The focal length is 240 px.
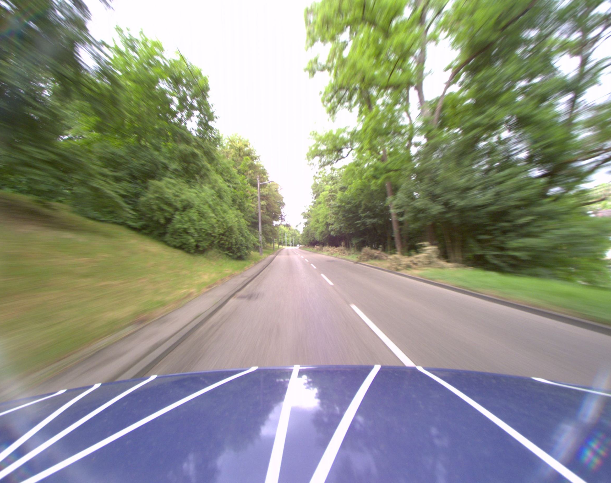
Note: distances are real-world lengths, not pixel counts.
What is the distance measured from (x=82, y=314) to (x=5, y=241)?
14.4 feet

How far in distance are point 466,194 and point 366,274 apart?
585 centimetres

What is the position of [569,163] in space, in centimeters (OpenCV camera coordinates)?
(1019, -299, 970)

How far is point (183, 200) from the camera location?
13.2 metres

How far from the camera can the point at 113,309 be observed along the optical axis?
16.2ft

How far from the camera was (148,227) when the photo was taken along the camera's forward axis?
45.1ft

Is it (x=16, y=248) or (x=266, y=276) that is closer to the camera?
(x=16, y=248)

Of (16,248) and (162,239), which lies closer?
(16,248)

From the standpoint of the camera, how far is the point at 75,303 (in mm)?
4705

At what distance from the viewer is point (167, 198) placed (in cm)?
1249

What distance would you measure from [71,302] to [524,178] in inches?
599

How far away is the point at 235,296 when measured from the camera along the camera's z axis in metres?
7.55

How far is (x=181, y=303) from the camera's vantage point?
639cm

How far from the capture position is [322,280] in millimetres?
10758

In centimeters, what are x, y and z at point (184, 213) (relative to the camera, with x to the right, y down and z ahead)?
(-711, -162, 1366)

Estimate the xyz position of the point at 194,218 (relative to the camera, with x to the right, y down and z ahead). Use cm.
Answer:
(-629, -127, 1316)

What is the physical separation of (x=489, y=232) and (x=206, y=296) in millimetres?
12794

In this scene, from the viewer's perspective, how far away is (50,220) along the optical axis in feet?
31.5

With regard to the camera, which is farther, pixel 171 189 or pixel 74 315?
pixel 171 189

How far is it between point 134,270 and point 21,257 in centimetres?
253

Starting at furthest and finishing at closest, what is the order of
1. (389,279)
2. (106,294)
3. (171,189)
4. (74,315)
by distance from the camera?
(171,189)
(389,279)
(106,294)
(74,315)

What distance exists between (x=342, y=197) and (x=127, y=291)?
67.1 feet

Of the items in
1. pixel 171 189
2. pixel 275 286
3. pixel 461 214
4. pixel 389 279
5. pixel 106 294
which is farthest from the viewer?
pixel 171 189
